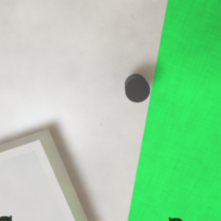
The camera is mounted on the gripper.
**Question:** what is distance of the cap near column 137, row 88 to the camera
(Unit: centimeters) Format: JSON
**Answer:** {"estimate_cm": 20.7}

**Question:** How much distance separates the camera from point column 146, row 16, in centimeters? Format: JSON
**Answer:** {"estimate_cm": 21.9}

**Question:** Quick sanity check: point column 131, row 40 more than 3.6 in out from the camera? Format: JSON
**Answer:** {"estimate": true}

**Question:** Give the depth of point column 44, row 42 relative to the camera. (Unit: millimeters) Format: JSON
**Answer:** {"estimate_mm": 227}

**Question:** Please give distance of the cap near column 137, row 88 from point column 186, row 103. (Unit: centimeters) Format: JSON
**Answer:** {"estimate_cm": 5.6}

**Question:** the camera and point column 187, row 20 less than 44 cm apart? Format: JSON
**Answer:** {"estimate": true}

